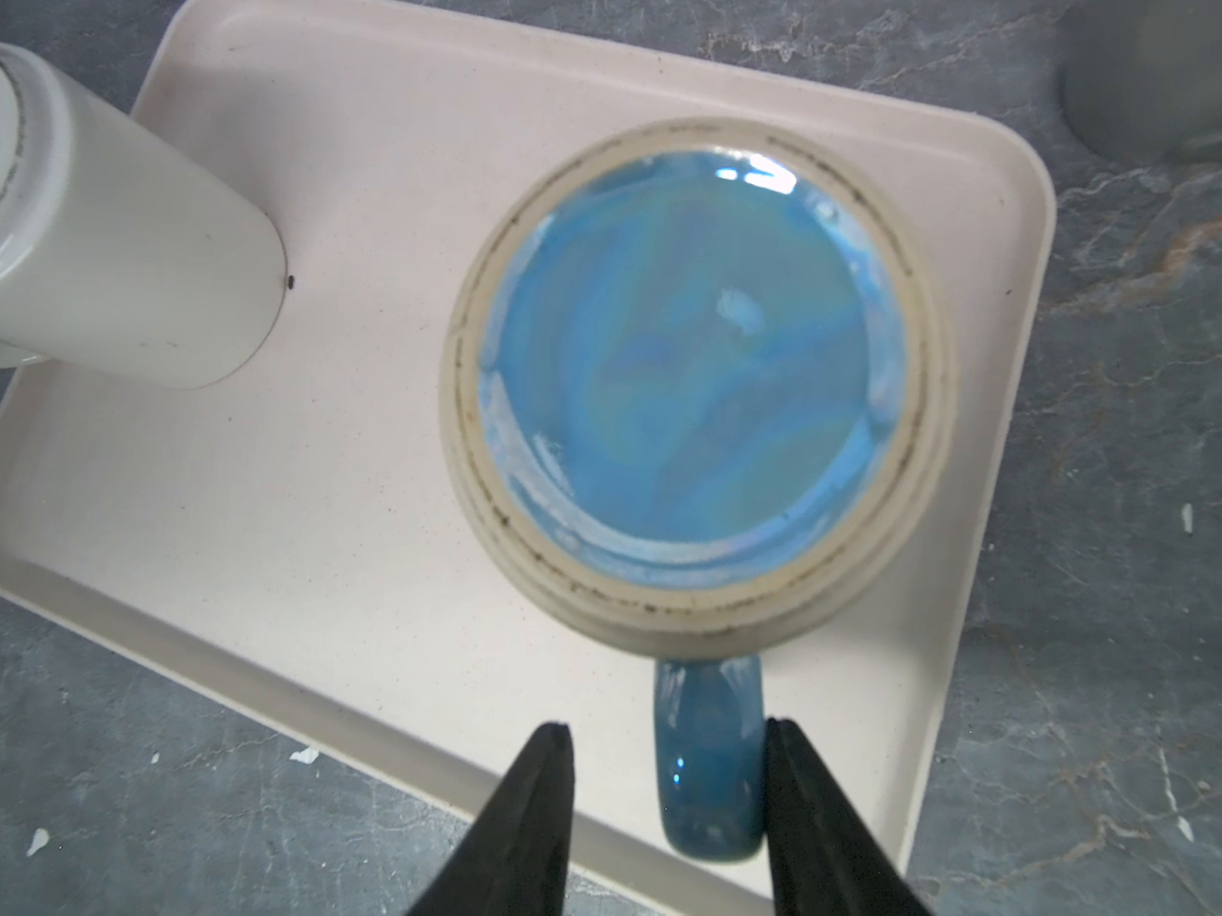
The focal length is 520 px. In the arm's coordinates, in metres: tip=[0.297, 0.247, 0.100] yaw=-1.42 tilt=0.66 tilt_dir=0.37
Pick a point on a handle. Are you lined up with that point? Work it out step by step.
Handle: at (707, 696)
Where the gripper would land if it went straight down: (656, 746)
Error right in the image ≈ 0.011 m
Error up in the image ≈ 0.012 m
Image right, in the arm's axes = (cos(yaw), sin(yaw)) = (cos(-1.42), sin(-1.42)) = (0.150, -0.989)
Image up, in the arm's axes = (-sin(yaw), cos(yaw)) = (0.989, 0.150)
Move = error right · image right + error up · image up = 0.011 · (0.150, -0.989) + 0.012 · (0.989, 0.150) = (0.014, -0.009) m
Target = tip + move = (0.297, 0.247) + (0.014, -0.009) = (0.311, 0.238) m
Distance to move = √(0.014² + (-0.009)²) = 0.017 m
Lined up (within 0.02 m)? 0.017 < 0.02, so yes
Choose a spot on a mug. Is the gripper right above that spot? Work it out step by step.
Mug: at (112, 266)
Where the gripper would land if it went straight down: (656, 746)
Error right in the image ≈ -0.178 m
Error up in the image ≈ 0.117 m
Image right, in the arm's axes = (cos(yaw), sin(yaw)) = (cos(-1.42), sin(-1.42)) = (0.150, -0.989)
Image up, in the arm's axes = (-sin(yaw), cos(yaw)) = (0.989, 0.150)
Move = error right · image right + error up · image up = -0.178 · (0.150, -0.989) + 0.117 · (0.989, 0.150) = (0.089, 0.194) m
Target = tip + move = (0.297, 0.247) + (0.089, 0.194) = (0.386, 0.441) m
Distance to move = √(0.089² + 0.194²) = 0.213 m
Lined up (within 0.02 m)? 0.213 ≥ 0.02, so no
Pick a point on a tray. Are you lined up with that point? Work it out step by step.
Tray: at (235, 528)
Where the gripper would land if it went straight down: (656, 746)
Error right in the image ≈ -0.187 m
Error up in the image ≈ 0.042 m
Image right, in the arm's axes = (cos(yaw), sin(yaw)) = (cos(-1.42), sin(-1.42)) = (0.150, -0.989)
Image up, in the arm's axes = (-sin(yaw), cos(yaw)) = (0.989, 0.150)
Move = error right · image right + error up · image up = -0.187 · (0.150, -0.989) + 0.042 · (0.989, 0.150) = (0.013, 0.191) m
Target = tip + move = (0.297, 0.247) + (0.013, 0.191) = (0.310, 0.438) m
Distance to move = √(0.013² + 0.191²) = 0.191 m
Lined up (within 0.02 m)? 0.191 ≥ 0.02, so no
